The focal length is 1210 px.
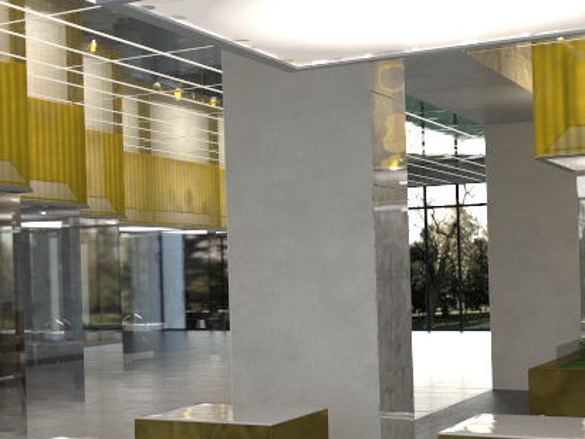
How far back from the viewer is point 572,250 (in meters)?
27.0

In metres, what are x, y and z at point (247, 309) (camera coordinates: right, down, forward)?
(-0.49, 1.01, 14.30)

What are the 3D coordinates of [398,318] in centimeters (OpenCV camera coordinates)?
(110, 111, 1461)

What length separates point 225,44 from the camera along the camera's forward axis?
928 centimetres

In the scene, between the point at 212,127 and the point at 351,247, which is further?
the point at 212,127

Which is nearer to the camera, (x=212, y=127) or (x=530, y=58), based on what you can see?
(x=530, y=58)

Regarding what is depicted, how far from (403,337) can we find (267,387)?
1.65 m

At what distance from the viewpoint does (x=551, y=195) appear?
27105 mm

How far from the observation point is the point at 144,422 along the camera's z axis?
11.3 meters

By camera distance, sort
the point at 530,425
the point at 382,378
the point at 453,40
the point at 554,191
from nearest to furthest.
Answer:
the point at 453,40 < the point at 530,425 < the point at 382,378 < the point at 554,191

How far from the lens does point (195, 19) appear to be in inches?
330

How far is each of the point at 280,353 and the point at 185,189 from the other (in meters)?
22.8

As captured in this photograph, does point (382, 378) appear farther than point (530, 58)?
No

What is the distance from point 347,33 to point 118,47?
9.64m

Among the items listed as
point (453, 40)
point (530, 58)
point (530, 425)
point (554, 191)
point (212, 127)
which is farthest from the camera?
point (212, 127)

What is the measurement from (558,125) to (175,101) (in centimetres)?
701

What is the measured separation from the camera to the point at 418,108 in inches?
1116

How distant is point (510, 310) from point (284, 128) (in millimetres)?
13998

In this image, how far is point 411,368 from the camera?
15022 millimetres

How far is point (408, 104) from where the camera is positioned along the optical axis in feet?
90.3

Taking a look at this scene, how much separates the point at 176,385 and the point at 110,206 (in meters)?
4.41

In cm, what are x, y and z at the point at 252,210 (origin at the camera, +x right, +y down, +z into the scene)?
(-45, -10, 1432)

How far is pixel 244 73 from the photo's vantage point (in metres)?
14.4
